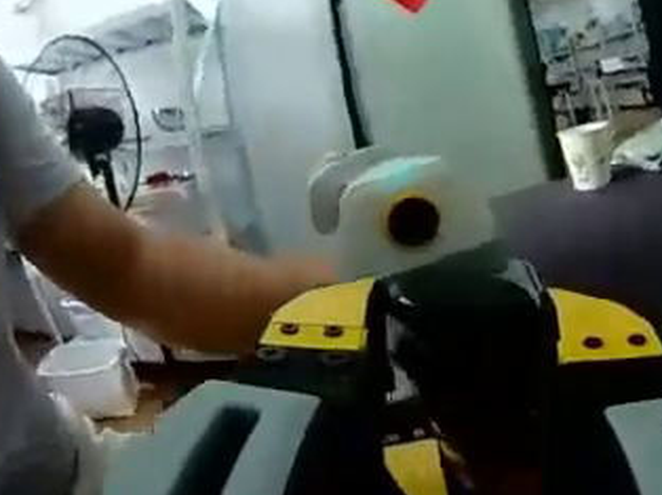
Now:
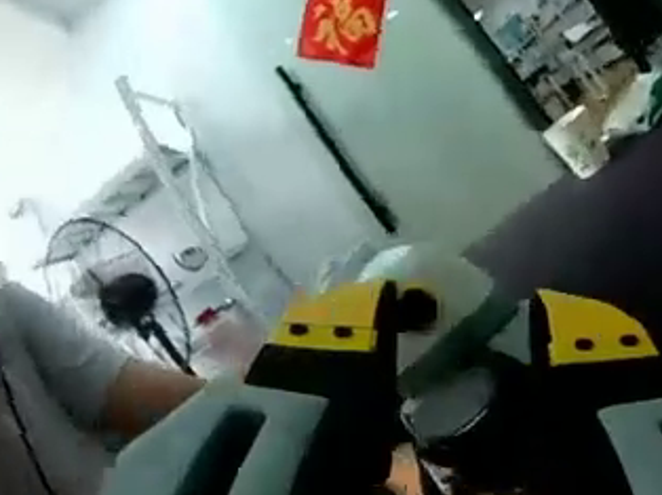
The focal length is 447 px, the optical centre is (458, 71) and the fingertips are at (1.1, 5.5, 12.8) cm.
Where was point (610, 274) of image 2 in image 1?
[585, 282]
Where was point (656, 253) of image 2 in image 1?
[631, 278]
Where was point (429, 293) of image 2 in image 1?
[432, 206]
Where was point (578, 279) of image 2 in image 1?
[553, 275]
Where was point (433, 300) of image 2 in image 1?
[436, 214]
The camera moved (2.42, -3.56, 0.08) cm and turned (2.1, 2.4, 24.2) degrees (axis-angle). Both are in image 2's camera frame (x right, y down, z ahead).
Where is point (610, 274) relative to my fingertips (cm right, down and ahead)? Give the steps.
Match in image 1: (585, 282)
Lens distortion: too large to triangulate
Depth by eye ~ 29.2 cm
Right of the camera ~ 11.2 cm
Down from the camera ~ 15.1 cm
From the fingertips = (right, down, depth) - fingertips = (11.2, 15.1, 29.2) - (1.1, 5.5, 12.8) = (10.1, 9.6, 16.4) cm
Would the fingertips close on that exact spot? no
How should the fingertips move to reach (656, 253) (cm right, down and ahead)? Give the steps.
Match in image 1: (631, 278)
Lens distortion: too large to triangulate
Depth by eye ~ 27.4 cm
Right of the camera ~ 14.0 cm
Down from the camera ~ 12.9 cm
From the fingertips = (right, down, depth) - fingertips = (14.0, 12.9, 27.4) - (1.1, 5.5, 12.8) = (12.9, 7.4, 14.6) cm
Would the fingertips close on that exact spot? no
